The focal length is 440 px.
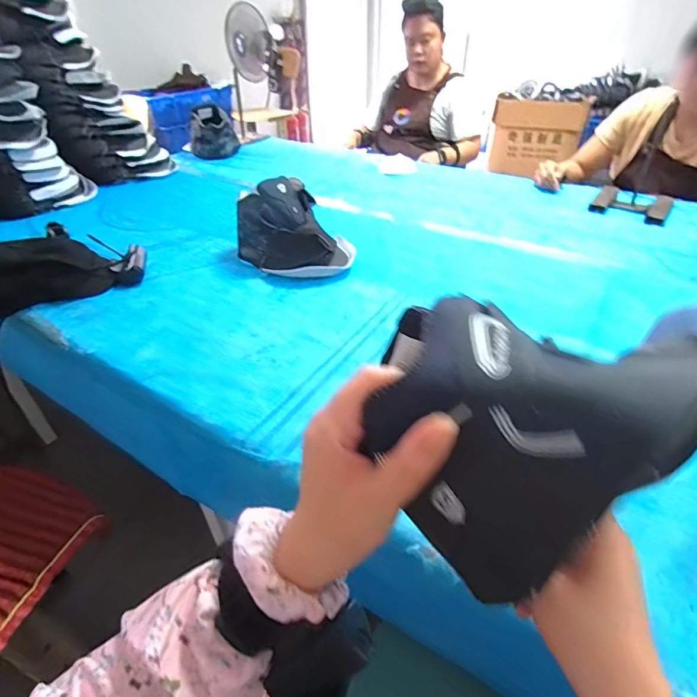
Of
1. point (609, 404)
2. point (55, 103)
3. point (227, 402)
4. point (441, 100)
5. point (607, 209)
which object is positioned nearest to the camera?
point (609, 404)

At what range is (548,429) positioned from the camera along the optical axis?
0.612 feet

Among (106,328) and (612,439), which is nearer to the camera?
(612,439)

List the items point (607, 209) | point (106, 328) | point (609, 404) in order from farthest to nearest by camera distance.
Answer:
point (607, 209) > point (106, 328) > point (609, 404)

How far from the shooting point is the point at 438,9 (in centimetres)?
155.9

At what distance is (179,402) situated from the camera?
0.620 metres

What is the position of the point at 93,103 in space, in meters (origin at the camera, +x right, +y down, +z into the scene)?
(-0.768, -0.738, 1.325)

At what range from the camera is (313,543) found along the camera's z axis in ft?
0.795

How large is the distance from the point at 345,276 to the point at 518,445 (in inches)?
27.63

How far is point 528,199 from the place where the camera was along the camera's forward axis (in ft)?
3.807

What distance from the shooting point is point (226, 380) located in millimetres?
648

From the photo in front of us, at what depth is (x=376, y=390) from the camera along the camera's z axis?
218mm

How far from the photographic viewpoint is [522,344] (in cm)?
21.6

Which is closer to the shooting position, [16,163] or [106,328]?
[106,328]

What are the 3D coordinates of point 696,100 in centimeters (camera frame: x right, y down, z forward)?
(90.5, -64.5, 114.1)

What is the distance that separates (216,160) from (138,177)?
0.906 feet

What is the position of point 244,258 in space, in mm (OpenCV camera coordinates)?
(-217, -188, 917)

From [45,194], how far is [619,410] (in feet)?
5.036

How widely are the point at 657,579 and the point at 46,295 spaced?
104.9 cm

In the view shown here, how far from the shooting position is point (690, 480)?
480mm

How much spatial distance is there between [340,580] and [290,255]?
2.207ft

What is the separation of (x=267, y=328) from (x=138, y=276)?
0.339m

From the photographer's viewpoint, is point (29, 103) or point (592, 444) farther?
point (29, 103)
